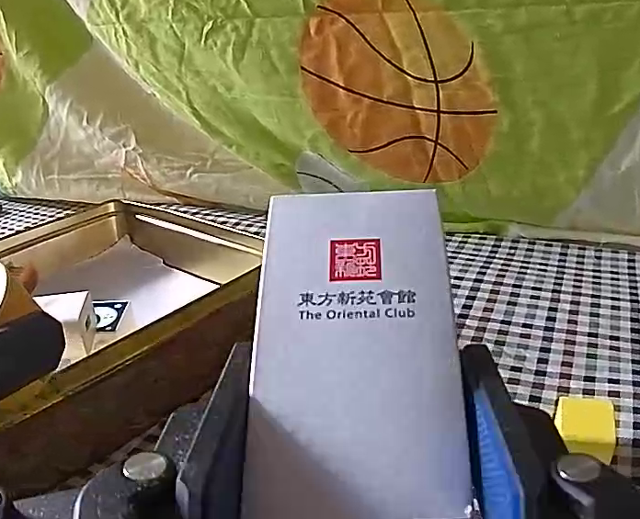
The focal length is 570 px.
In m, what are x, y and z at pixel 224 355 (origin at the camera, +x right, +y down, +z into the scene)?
(-0.051, 0.052, 0.299)

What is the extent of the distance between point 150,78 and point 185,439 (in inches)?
18.64

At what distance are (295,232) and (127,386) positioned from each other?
0.538 ft

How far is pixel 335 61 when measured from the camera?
418mm

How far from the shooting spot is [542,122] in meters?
0.385

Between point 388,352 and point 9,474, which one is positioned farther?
point 9,474

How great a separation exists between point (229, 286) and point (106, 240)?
201 millimetres

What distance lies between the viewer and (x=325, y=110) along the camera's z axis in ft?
1.437

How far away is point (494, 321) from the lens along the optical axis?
1.113 feet

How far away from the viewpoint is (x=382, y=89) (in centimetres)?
41.5

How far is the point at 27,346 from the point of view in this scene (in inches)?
5.63

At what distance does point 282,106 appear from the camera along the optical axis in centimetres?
45.2

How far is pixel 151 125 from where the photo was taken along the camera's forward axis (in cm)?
52.7

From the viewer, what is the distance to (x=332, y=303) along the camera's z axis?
0.372 ft

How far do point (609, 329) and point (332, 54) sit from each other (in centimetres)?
28.3

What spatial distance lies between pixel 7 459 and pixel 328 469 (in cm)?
17.7

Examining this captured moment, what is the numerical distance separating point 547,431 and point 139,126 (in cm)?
52.1

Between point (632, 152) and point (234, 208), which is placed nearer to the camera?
point (632, 152)

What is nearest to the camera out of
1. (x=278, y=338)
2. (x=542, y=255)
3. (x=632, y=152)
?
(x=278, y=338)

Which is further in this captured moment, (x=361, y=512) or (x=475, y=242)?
(x=475, y=242)

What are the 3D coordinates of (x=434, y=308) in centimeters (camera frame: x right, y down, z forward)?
(2.3, 1.0, 11.1)

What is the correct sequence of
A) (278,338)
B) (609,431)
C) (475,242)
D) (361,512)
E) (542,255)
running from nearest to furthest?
(361,512)
(278,338)
(609,431)
(542,255)
(475,242)

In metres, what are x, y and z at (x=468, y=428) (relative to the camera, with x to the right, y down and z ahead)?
(0.027, 0.032, 0.099)
